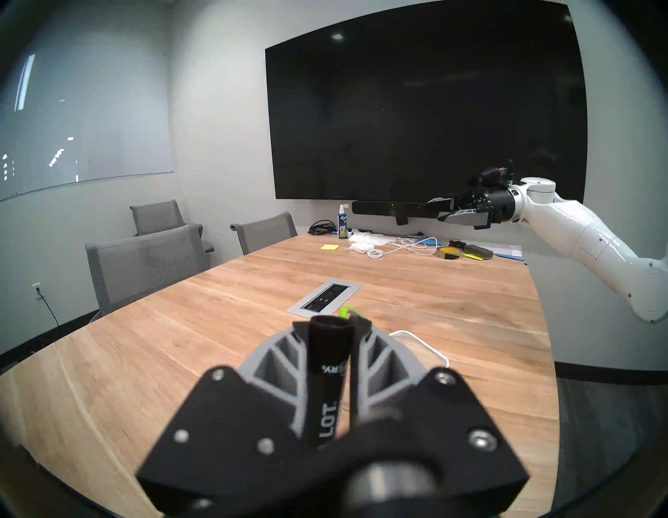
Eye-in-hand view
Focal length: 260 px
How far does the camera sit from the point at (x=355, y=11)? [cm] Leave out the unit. 120
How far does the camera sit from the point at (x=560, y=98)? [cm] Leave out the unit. 81
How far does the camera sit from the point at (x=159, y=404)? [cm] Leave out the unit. 37
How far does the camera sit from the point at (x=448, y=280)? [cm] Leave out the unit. 83
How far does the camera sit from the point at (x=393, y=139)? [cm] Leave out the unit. 122
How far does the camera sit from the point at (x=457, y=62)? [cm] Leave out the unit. 97
